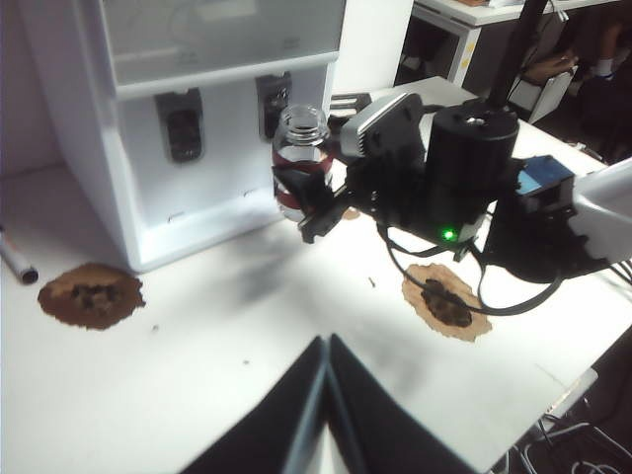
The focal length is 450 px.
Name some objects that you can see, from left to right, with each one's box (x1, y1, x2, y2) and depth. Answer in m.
marker pen: [0, 225, 39, 284]; 0.480 m
white desk: [2, 167, 632, 474]; 0.467 m
white dispenser: [21, 0, 345, 272]; 0.408 m
brown coffee filter: [38, 263, 145, 330]; 0.480 m

